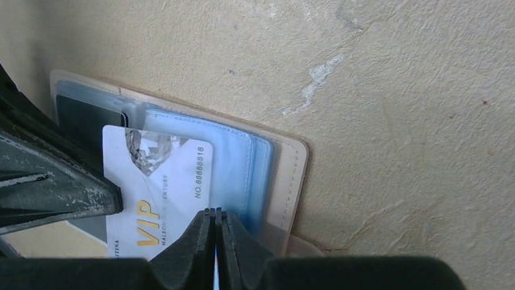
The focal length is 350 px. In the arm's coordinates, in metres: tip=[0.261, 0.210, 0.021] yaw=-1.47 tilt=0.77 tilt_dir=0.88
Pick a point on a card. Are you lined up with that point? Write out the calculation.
Card: at (157, 164)
Where the gripper would land if it went straight down: (226, 197)
Gap right in the image ≈ -0.033 m
Gap up in the image ≈ 0.010 m
Image right, in the arm's axes = (cos(yaw), sin(yaw)) = (cos(-1.47), sin(-1.47)) = (0.101, -0.995)
Image up, in the arm's axes = (-sin(yaw), cos(yaw)) = (0.995, 0.101)
Move = gap right · image right + gap up · image up = -0.033 · (0.101, -0.995) + 0.010 · (0.995, 0.101) = (0.007, 0.034) m
Target = tip + move = (0.261, 0.210) + (0.007, 0.034) = (0.268, 0.244) m
Length of the move = √(0.007² + 0.034²) = 0.035 m
Lined up (within 0.02 m)? 0.035 ≥ 0.02, so no
